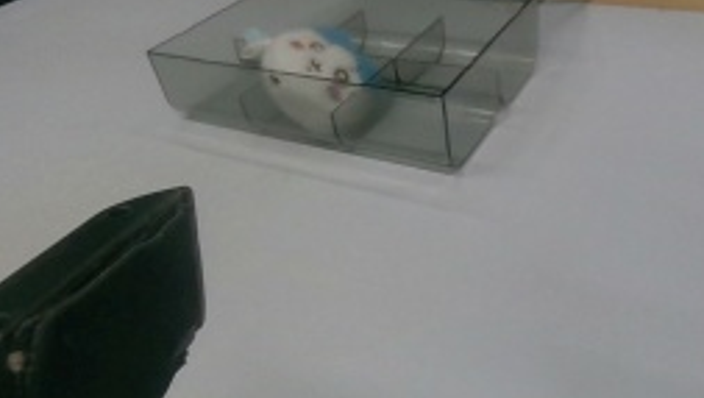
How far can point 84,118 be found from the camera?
398 millimetres

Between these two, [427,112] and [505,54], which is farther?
[505,54]

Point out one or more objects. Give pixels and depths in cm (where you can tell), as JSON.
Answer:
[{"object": "toy", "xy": [310, 76], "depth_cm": 28.3}, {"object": "box", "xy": [360, 76]}]

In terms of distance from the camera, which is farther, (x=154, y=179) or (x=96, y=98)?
(x=96, y=98)

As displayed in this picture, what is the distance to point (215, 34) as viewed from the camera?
0.378 metres

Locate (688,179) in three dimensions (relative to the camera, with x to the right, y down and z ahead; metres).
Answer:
(0.147, -0.008, 0.248)

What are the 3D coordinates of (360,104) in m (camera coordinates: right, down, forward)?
(0.005, -0.043, 0.276)

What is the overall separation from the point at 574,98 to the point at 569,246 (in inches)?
4.65

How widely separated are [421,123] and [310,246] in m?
0.071

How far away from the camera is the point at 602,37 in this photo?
1.204ft

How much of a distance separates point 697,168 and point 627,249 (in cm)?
6.5

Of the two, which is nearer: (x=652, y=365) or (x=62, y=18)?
(x=652, y=365)

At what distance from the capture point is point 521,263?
0.228 m

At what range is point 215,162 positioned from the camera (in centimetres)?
32.6

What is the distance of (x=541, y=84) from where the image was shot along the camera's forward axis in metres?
0.332

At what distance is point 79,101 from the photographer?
16.54 inches

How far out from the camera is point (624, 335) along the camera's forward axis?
19.4 centimetres

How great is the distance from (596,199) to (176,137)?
23.1 cm
